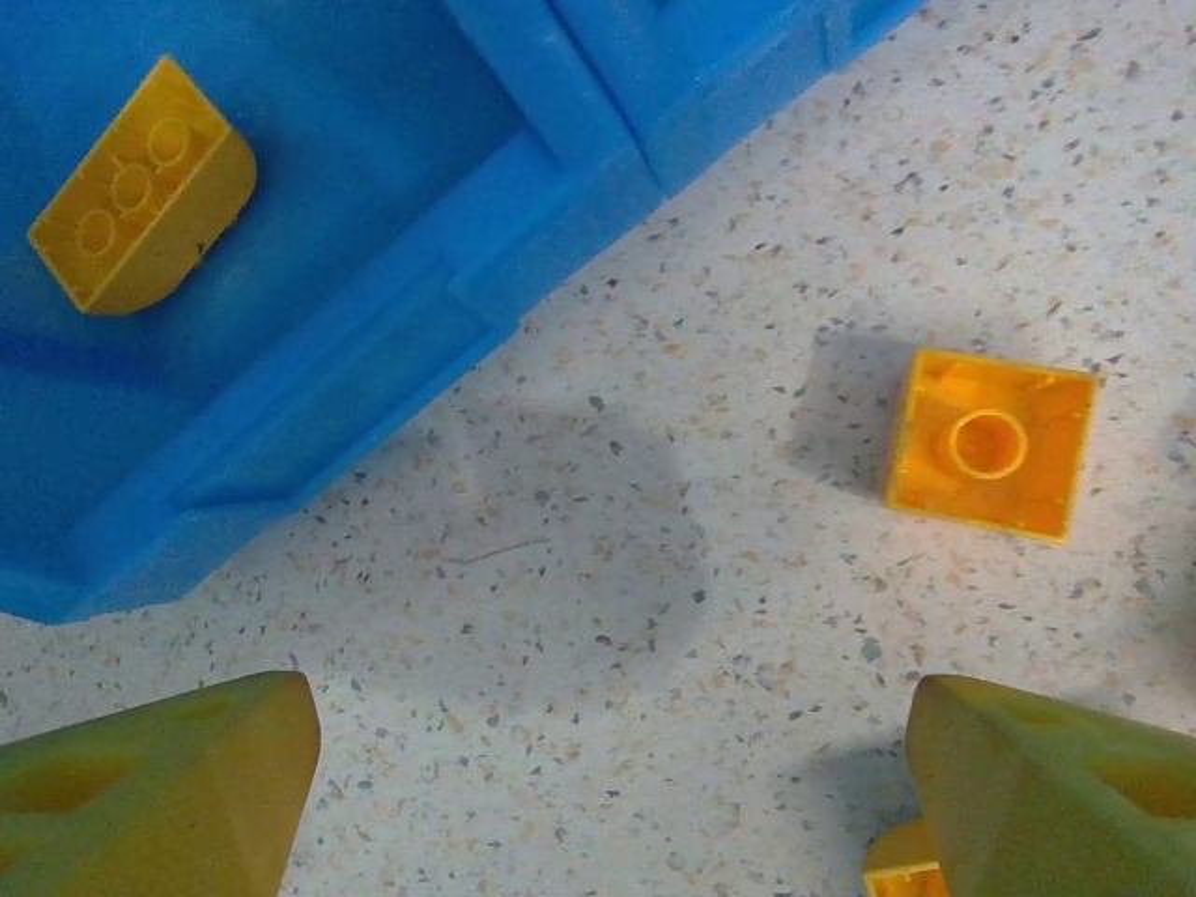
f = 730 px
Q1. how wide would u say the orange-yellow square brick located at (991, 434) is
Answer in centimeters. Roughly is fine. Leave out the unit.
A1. 3

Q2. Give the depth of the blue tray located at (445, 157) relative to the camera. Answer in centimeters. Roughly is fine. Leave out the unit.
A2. 19

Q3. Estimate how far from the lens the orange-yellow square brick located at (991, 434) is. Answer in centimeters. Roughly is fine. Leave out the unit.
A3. 14

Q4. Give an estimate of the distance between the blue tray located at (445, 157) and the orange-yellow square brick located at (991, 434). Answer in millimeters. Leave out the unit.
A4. 146

